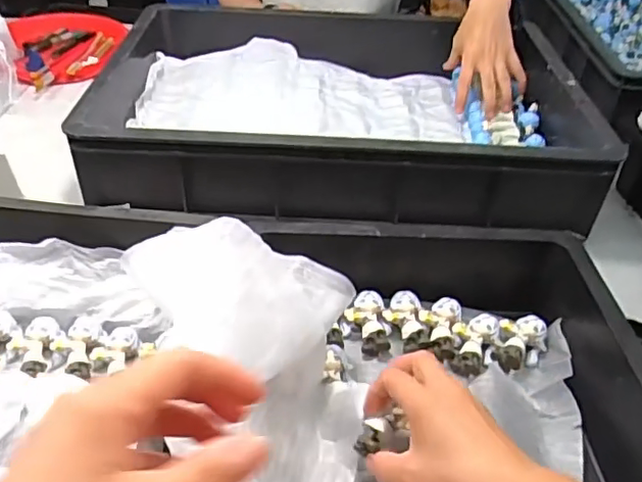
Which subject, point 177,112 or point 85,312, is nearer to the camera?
point 85,312

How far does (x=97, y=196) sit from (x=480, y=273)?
40.7 centimetres

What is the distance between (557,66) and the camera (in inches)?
28.61

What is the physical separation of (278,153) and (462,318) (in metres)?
0.24

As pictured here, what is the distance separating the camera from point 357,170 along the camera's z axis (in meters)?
0.61

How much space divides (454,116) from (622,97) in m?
0.20

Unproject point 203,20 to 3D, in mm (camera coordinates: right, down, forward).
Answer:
(-177, -331, 879)

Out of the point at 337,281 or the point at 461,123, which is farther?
the point at 461,123

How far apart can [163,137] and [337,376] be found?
0.29m

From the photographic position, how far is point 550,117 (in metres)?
0.75

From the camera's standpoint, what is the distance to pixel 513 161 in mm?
598

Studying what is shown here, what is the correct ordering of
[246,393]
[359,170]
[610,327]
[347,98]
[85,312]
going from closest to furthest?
[246,393]
[610,327]
[85,312]
[359,170]
[347,98]

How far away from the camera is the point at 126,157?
0.60m

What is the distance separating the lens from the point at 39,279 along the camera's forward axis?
50.5cm

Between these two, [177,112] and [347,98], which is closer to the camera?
[177,112]

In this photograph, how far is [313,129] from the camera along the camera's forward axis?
741 mm

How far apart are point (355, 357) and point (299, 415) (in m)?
0.10

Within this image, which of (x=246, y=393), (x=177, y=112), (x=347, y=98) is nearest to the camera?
(x=246, y=393)

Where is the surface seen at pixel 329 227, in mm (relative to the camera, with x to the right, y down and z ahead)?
(7, -12, 525)

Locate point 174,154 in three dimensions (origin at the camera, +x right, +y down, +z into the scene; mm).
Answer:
(-151, -89, 595)

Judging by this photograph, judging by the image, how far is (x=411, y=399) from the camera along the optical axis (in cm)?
38.1

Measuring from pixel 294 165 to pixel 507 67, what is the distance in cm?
34.5

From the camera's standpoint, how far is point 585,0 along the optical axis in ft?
3.38
